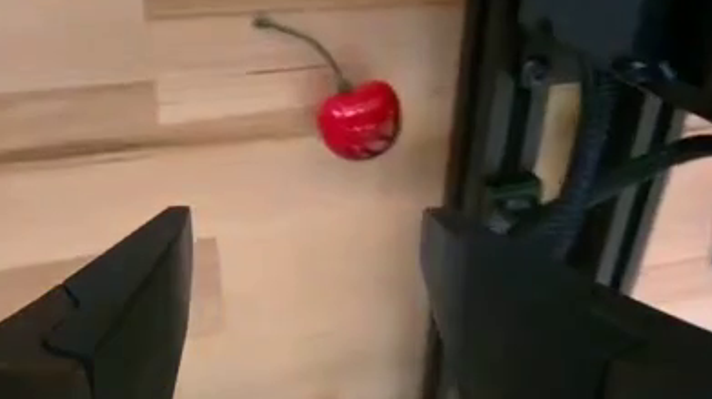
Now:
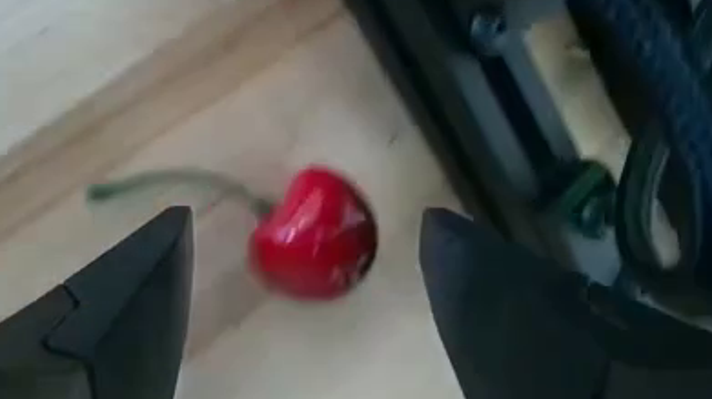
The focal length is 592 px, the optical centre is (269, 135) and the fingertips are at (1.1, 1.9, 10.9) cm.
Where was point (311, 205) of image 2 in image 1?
[369, 105]
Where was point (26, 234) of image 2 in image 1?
[212, 21]
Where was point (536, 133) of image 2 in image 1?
[518, 146]
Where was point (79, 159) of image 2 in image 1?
out of view
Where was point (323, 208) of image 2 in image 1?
[374, 110]
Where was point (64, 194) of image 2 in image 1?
[243, 13]
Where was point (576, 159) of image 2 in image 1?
[530, 172]
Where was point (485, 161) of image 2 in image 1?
[479, 141]
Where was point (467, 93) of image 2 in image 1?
[495, 99]
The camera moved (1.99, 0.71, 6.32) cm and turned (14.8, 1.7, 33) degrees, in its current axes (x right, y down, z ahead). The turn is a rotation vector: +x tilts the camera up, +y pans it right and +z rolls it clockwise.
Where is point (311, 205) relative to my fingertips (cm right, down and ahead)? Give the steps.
Same point in image 1: (369, 105)
Lens distortion: small
Corrected for the turn = (369, 105) rotated by (-14.8, -1.7, -33) degrees = (363, 205)
Shift in x = 363 - 311 = 52 px
Pixels from centre = 363 - 269 = 94 px
Depth = (focal length * move right - pixels from centre * move ahead) / shift = (592 * 1.99 - 94 * 6.32) / 52 = (1178.08 - 594.08) / 52 = 584 / 52 = 11.2 cm
Right of the camera = (x - centre x) * depth / focal length = (311 - 269) * 11.2 / 592 = 0.8 cm
Down from the camera = (y - centre y) * depth / focal length = (205 - 135) * 11.2 / 592 = 1.3 cm
Offset = (right, down, depth) - fingertips = (0.8, 1.3, 11.2) - (1.1, 1.9, 10.9) = (-0.3, -0.6, 0.3) cm
If I closed now, would that point be between the fingertips? maybe
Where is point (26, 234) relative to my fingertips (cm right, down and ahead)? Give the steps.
Same point in image 1: (212, 21)
Lens distortion: small
Corrected for the turn = (212, 21) rotated by (-14.8, -1.7, -33) degrees = (186, 221)
Shift in x = 186 - 26 = 160 px
Pixels from centre = 186 - 269 = -83 px
Depth = (focal length * move right - pixels from centre * move ahead) / shift = (592 * 1.99 - (-83) * 6.32) / 160 = (1178.08 - (-524.56)) / 160 = 1702.64 / 160 = 10.6 cm
Right of the camera = (x - centre x) * depth / focal length = (26 - 269) * 10.6 / 592 = -4.4 cm
Down from the camera = (y - centre y) * depth / focal length = (234 - 135) * 10.6 / 592 = 1.8 cm
Offset = (right, down, depth) - fingertips = (-4.4, 1.8, 10.6) - (1.1, 1.9, 10.9) = (-5.5, -0.1, -0.3) cm
If I closed now, would that point be between the fingertips? no
